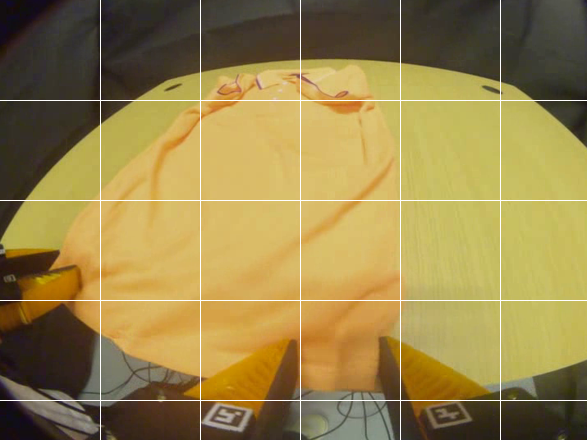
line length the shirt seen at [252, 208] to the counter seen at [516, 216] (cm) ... 24.0
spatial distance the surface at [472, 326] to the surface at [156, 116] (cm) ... 58.9
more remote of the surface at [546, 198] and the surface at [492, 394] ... surface at [546, 198]
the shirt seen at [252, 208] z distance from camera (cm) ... 22.0
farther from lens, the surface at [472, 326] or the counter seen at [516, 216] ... counter seen at [516, 216]
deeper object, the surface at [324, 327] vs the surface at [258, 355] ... surface at [324, 327]
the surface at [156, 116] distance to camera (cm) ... 43.6
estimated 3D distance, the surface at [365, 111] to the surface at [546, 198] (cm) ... 25.7
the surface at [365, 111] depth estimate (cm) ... 31.1
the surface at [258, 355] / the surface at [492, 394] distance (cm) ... 11.1
